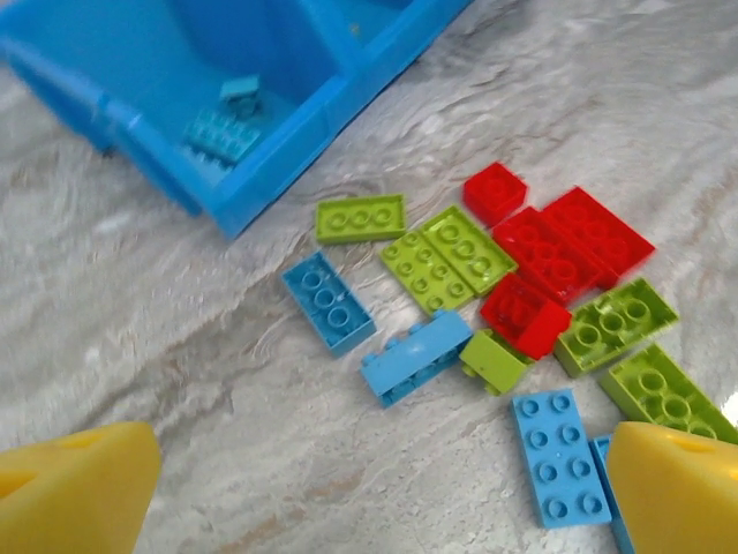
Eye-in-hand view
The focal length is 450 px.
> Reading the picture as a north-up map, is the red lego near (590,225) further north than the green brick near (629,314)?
yes
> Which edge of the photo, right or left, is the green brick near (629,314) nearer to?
right
